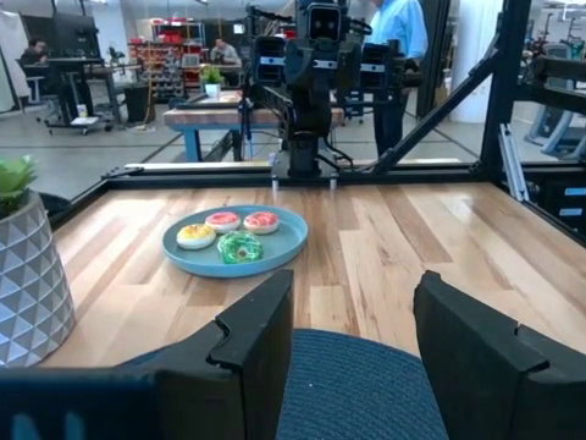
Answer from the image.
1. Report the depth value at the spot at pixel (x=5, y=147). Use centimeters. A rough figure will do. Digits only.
447
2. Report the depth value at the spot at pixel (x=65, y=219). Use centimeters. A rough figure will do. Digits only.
64
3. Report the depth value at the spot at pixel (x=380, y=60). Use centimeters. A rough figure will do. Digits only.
56
